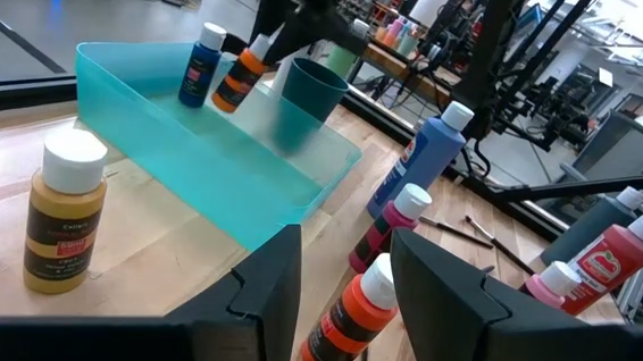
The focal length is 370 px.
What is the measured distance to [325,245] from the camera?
0.39 m

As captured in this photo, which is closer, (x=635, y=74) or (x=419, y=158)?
(x=419, y=158)

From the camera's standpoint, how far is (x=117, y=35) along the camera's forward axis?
2500mm

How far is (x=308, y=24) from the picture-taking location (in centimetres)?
36.8

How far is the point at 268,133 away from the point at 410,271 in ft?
1.40

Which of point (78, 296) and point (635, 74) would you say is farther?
point (635, 74)

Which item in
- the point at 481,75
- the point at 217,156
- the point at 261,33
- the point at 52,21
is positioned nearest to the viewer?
the point at 217,156

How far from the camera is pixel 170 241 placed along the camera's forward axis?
29.4 centimetres

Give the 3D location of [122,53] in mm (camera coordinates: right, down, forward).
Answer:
(-207, -132, 374)

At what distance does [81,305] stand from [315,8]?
1.036ft

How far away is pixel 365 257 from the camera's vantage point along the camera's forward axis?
0.37 meters

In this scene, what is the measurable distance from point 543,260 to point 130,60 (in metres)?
0.69

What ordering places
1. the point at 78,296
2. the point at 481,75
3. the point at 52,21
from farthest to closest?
the point at 52,21, the point at 481,75, the point at 78,296

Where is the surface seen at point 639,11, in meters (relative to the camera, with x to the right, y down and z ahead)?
(2.658, -1.413, 3.132)

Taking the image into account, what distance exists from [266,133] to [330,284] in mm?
236

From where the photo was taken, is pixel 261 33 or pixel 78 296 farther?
pixel 261 33

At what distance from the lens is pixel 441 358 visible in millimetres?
73

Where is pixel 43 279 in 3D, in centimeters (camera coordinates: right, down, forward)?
(-16.4, 5.9, 21.0)

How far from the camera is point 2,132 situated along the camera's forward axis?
0.30 m

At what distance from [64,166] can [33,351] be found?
17.7 centimetres

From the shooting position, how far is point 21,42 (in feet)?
6.39

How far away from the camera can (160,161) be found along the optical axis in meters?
0.33

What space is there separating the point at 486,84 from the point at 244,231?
50.9 cm
